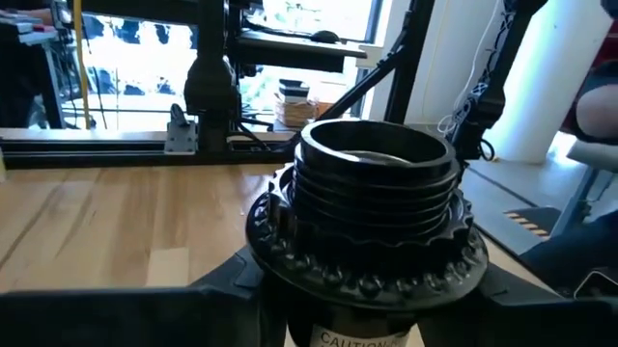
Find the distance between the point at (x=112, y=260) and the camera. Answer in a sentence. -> The point at (x=112, y=260) has a depth from the camera of 32.8 centimeters.
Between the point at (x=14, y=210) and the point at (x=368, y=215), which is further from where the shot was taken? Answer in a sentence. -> Of the point at (x=368, y=215) and the point at (x=14, y=210), the one sitting further away is the point at (x=14, y=210).
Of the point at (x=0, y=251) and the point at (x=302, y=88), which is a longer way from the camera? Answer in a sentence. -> Between the point at (x=0, y=251) and the point at (x=302, y=88), the object deeper in the scene is the point at (x=302, y=88).
